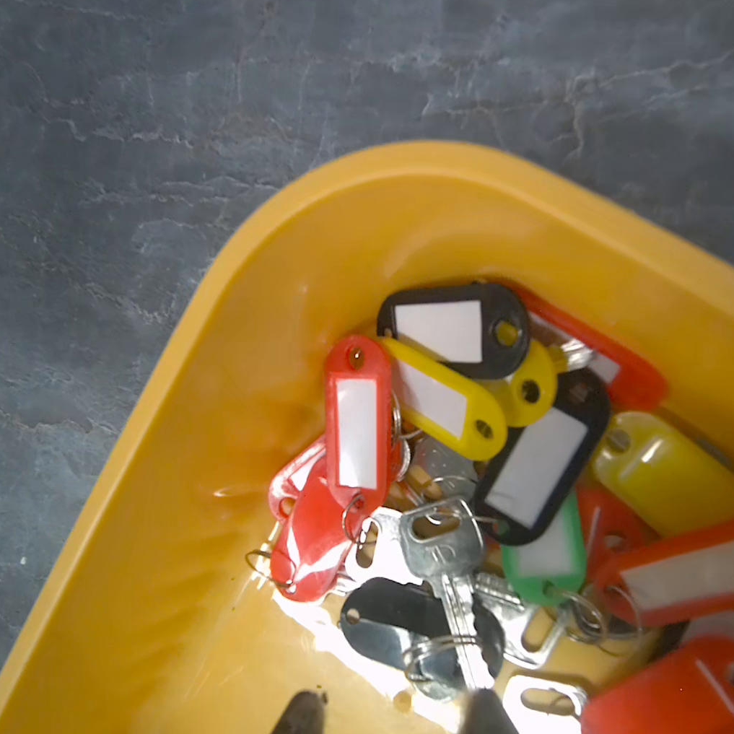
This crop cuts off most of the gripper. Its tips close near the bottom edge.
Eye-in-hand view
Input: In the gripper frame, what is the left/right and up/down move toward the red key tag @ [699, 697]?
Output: Right by 7.6 centimetres, then down by 2.3 centimetres.
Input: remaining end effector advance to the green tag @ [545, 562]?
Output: 4.0 centimetres.
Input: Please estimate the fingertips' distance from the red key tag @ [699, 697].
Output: 8.1 centimetres.
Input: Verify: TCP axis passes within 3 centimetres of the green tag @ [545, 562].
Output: No.
